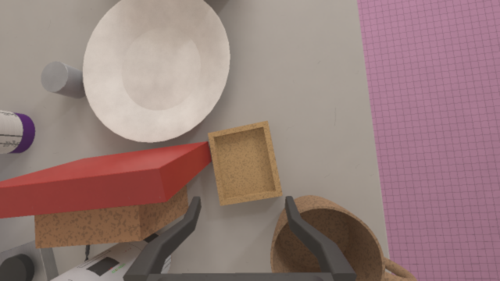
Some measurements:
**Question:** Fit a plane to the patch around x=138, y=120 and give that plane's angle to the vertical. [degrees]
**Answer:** ~67 deg

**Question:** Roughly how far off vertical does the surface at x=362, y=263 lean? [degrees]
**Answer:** ~4 deg

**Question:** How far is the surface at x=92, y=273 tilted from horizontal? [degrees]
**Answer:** ~90 deg

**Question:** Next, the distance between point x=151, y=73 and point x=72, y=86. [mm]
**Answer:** ~102 mm

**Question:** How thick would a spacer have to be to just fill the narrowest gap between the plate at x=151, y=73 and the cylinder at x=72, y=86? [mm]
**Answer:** ~9 mm

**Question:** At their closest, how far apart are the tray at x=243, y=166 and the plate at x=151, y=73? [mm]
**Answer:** ~16 mm

